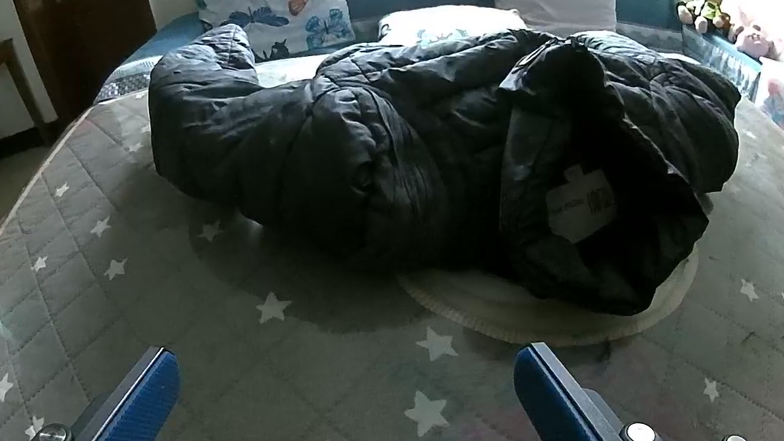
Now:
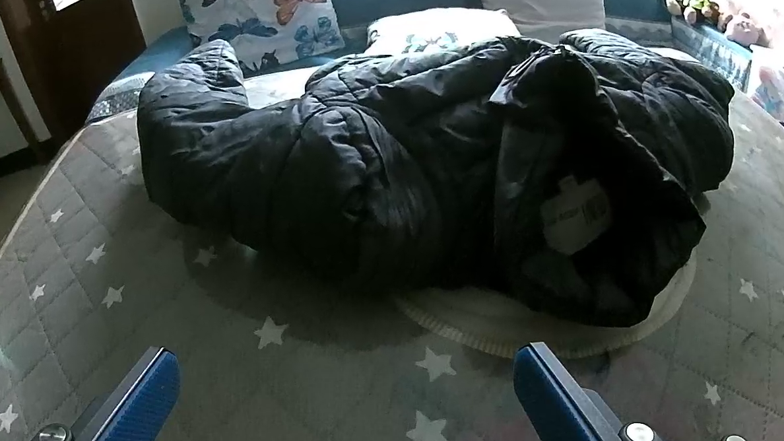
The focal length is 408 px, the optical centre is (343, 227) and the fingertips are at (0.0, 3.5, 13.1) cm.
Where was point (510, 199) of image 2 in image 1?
[517, 181]
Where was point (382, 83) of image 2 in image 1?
[394, 67]
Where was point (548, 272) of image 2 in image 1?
[553, 258]
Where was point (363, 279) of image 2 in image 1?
[369, 257]
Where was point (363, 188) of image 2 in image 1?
[372, 165]
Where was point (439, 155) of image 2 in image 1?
[449, 138]
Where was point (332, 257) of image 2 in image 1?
[339, 233]
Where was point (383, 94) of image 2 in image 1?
[394, 78]
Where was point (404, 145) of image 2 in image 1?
[414, 127]
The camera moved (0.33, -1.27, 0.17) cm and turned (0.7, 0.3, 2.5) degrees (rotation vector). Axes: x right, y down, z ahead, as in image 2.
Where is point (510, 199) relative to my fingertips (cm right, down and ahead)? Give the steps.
Same point in image 1: (517, 181)
Lens distortion: too large to triangulate
Depth by eye ≈ 23.7 cm
Right of the camera ≈ 10.3 cm
Down from the camera ≈ -1.7 cm
From the fingertips = (right, down, depth) - fingertips = (10.3, -1.7, 23.7) - (0.0, 3.5, 13.1) = (10.3, -5.2, 10.6) cm
Between the fingers? no
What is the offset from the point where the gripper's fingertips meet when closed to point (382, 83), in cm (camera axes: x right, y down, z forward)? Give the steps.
Same point in image 1: (394, 67)
Lens distortion: too large to triangulate
Depth by eye ≈ 32.8 cm
Right of the camera ≈ 3.2 cm
Down from the camera ≈ -12.2 cm
From the fingertips = (right, down, depth) - fingertips = (3.2, -12.2, 32.8) - (0.0, 3.5, 13.1) = (3.2, -15.7, 19.7) cm
Between the fingers? no
